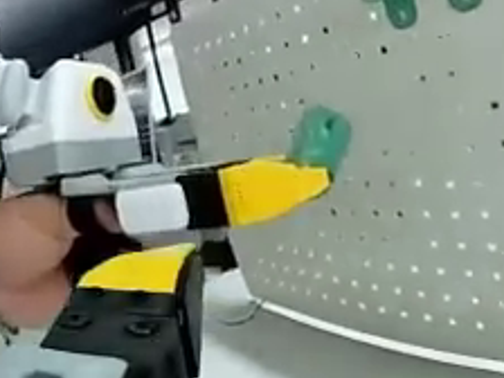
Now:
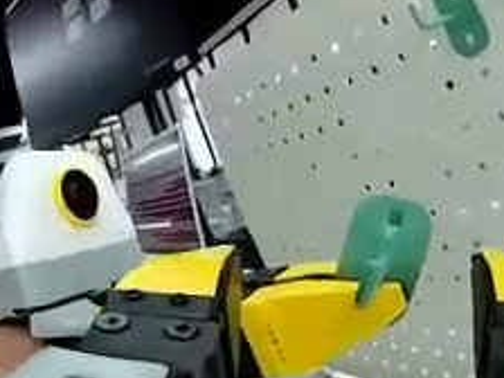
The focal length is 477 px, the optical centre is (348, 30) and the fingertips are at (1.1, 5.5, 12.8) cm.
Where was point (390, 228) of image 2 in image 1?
[325, 130]
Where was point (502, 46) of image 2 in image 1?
[427, 23]
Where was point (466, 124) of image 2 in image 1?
[394, 83]
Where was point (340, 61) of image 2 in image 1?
[299, 21]
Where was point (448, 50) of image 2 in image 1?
[385, 22]
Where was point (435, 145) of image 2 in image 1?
[368, 96]
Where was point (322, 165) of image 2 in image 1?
[275, 107]
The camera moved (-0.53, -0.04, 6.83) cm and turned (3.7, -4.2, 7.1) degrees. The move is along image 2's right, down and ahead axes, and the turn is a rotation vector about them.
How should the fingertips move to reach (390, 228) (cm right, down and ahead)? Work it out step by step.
Same point in image 1: (325, 130)
Lens distortion: too large to triangulate
Estimated depth ≈ 12.8 cm
Right of the camera ≈ 1.2 cm
Down from the camera ≈ 5.7 cm
Offset = (right, down, depth) - fingertips = (1.2, 5.7, 12.8) - (1.1, 5.5, 12.8) = (0.1, 0.2, 0.0) cm
Between the fingers? yes
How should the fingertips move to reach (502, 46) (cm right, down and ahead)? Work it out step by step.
Same point in image 1: (427, 23)
Lens distortion: too large to triangulate
Estimated depth ≈ 24.2 cm
Right of the camera ≈ 8.2 cm
Down from the camera ≈ 0.8 cm
Offset = (right, down, depth) - fingertips = (8.2, 0.8, 24.2) - (1.1, 5.5, 12.8) = (7.1, -4.7, 11.4) cm
Between the fingers? no
